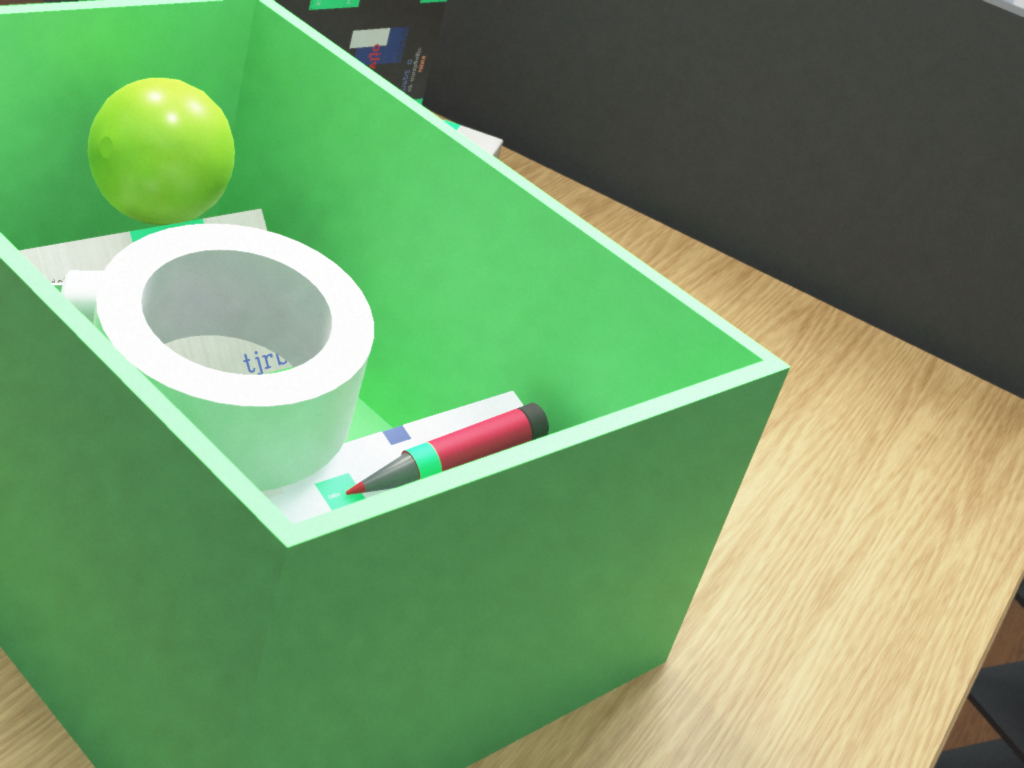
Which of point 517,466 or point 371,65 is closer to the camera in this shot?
point 517,466

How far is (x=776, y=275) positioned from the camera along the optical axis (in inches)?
44.40

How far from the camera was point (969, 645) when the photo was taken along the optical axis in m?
0.808

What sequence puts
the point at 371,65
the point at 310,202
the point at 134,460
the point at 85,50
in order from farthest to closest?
1. the point at 371,65
2. the point at 310,202
3. the point at 85,50
4. the point at 134,460

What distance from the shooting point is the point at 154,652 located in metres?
0.545

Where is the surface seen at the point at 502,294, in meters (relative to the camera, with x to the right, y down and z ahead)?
(-0.005, -0.043, 0.748)

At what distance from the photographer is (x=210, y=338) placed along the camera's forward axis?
77.5 centimetres

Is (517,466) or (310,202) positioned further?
(310,202)

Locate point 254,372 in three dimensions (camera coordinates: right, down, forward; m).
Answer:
(-0.130, -0.006, 0.789)

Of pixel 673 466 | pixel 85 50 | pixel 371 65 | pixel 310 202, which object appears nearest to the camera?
pixel 673 466

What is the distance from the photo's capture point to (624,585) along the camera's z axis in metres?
0.655

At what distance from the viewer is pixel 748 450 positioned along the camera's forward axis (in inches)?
26.16

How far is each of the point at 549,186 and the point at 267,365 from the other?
15.80 inches

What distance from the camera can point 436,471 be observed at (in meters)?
0.654

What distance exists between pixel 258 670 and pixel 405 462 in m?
0.167

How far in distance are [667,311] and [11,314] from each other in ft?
0.895

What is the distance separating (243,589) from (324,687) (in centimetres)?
5.8

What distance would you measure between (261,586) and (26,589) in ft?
0.543

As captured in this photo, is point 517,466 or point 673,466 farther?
point 673,466

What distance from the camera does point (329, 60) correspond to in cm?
80.2

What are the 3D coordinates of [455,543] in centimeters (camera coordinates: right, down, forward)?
(-2.0, 5.5, 53.9)

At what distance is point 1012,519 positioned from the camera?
3.025 ft

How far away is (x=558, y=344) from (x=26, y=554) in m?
0.259
